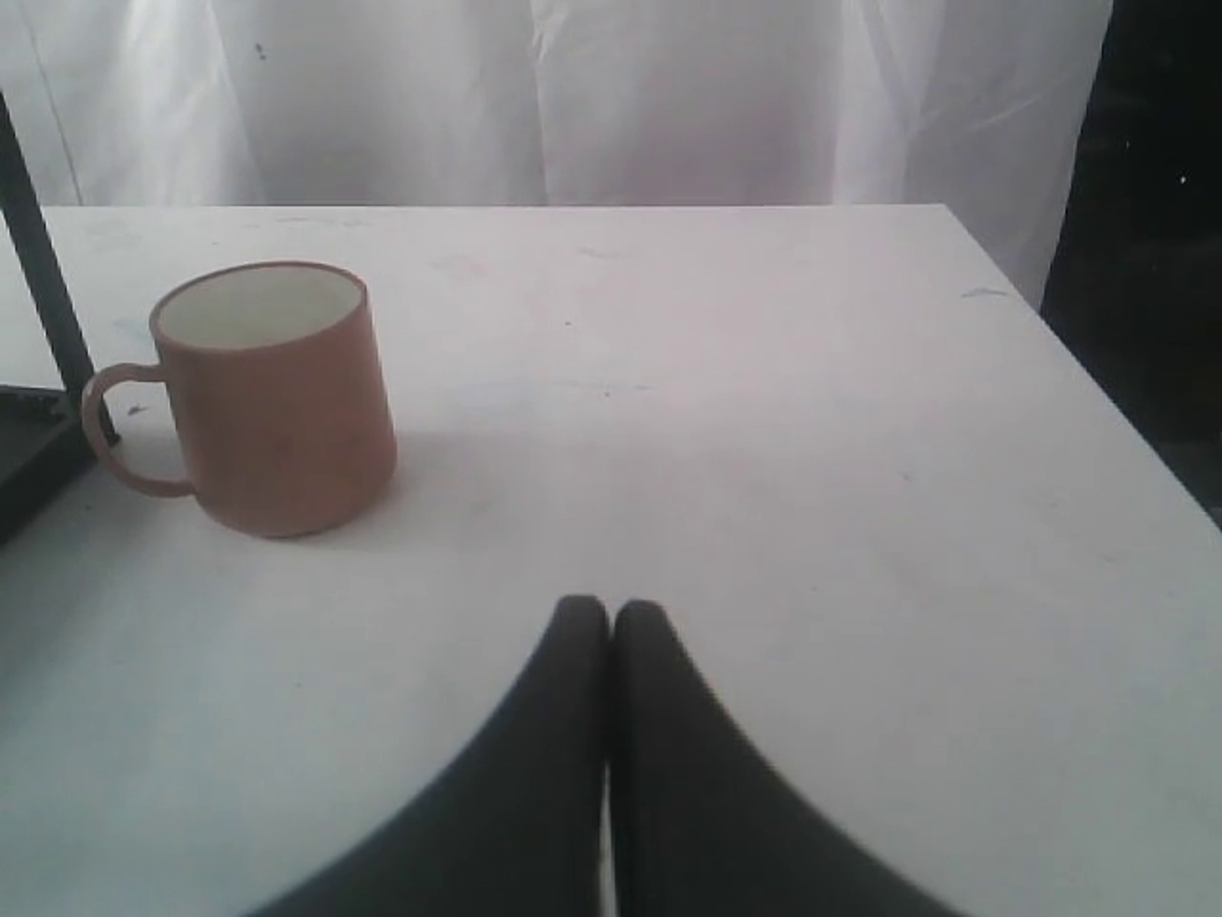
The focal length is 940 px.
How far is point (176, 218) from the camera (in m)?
0.695
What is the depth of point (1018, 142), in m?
0.788
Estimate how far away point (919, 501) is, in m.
0.412
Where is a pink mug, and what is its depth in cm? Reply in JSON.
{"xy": [268, 398], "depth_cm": 35.2}
